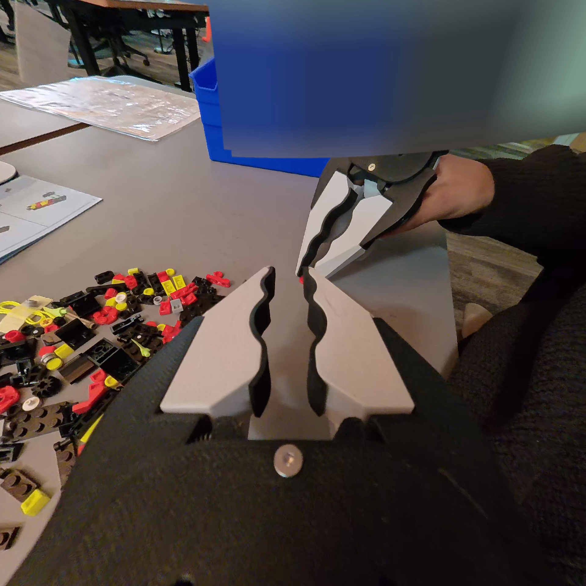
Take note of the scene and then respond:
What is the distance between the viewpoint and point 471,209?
240mm

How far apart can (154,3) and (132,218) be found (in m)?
2.33

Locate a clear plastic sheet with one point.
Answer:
(104,104)

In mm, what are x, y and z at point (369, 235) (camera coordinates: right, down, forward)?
(62, -47, 199)

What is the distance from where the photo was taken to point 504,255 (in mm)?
1617

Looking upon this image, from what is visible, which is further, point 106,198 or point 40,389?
point 106,198

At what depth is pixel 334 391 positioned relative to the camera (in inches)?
2.69

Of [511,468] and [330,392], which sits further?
[511,468]

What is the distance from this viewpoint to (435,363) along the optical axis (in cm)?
21.6

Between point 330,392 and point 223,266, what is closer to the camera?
point 330,392

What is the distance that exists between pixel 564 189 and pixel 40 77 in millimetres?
2876

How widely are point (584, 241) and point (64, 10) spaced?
2.74 m

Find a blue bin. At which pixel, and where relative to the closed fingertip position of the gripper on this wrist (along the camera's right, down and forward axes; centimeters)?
(209,104), offset (-10.9, -23.1, 16.8)

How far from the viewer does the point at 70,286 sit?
0.21 meters

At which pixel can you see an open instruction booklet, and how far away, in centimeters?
[41,215], 25.7 centimeters

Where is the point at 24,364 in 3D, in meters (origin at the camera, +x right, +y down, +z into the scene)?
(-0.180, 0.048, 0.165)

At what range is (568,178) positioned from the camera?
22.7 centimetres

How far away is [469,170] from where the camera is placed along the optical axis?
0.23m

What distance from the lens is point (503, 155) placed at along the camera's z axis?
2987 millimetres

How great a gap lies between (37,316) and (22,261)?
0.07 m
